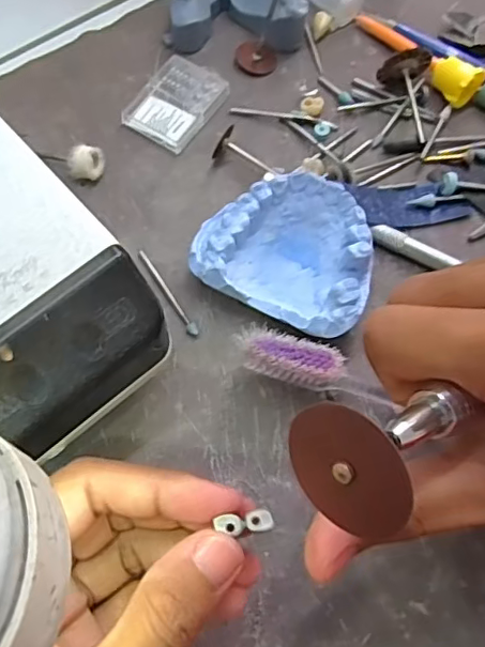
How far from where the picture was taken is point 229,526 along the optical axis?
0.550ft

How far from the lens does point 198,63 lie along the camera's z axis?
0.302 meters

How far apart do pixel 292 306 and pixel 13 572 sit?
166 millimetres

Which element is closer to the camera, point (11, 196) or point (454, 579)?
point (11, 196)

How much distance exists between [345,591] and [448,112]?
0.723 feet

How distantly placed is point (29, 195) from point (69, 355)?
0.054 meters

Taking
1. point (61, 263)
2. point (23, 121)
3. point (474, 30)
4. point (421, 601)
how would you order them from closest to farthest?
1. point (61, 263)
2. point (421, 601)
3. point (23, 121)
4. point (474, 30)

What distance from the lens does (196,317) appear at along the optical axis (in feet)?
0.815

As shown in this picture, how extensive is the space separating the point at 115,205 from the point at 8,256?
0.307 feet

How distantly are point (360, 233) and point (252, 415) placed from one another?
0.267 feet

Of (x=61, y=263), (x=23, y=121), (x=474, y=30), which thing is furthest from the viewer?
(x=474, y=30)

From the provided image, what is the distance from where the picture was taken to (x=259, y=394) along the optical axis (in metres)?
0.239

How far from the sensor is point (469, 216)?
0.918 ft

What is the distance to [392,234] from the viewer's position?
26.6cm

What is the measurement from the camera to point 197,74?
0.976 feet

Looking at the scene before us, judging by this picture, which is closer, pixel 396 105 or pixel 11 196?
pixel 11 196

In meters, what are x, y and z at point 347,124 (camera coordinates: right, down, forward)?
(0.048, -0.094, 0.296)

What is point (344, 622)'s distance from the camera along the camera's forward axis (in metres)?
0.208

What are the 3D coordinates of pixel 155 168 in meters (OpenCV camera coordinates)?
(-0.042, -0.072, 0.279)

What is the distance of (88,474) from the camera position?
0.163 metres

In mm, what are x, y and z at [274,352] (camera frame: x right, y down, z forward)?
(11, 11, 221)

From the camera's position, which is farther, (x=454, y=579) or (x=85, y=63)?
(x=85, y=63)

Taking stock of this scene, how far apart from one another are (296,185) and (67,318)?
115 millimetres
